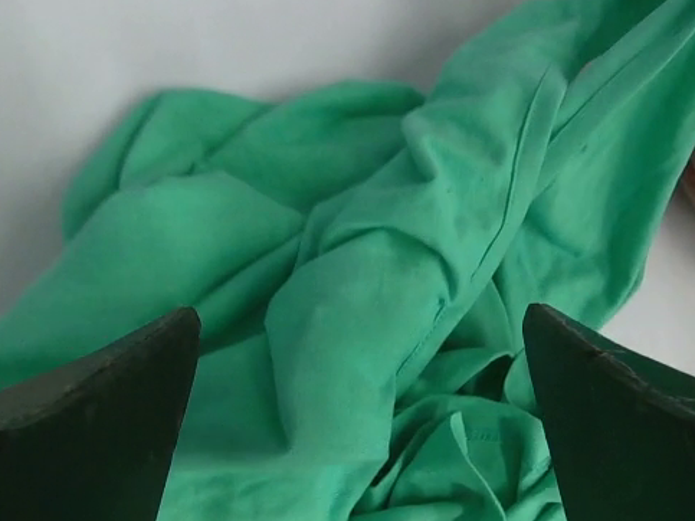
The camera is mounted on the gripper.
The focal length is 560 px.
Between point x=56, y=327 and point x=628, y=30, the more distant from the lens is point x=628, y=30.
Between point x=320, y=423 and point x=403, y=41, the one that comes first in depth is point x=320, y=423.
The range from the camera to point x=157, y=346 is 0.122 m.
Out of point x=402, y=13 and point x=114, y=510, closest to the camera is point x=114, y=510.
